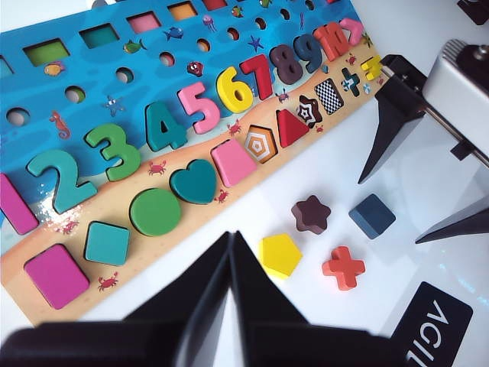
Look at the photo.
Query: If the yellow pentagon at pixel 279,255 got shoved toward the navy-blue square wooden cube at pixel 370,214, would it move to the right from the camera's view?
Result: yes
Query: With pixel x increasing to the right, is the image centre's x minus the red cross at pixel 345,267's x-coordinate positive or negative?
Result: negative
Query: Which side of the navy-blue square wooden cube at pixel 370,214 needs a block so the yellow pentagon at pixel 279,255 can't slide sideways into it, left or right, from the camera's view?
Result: left
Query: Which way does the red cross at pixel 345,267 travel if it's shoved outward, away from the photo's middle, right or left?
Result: right
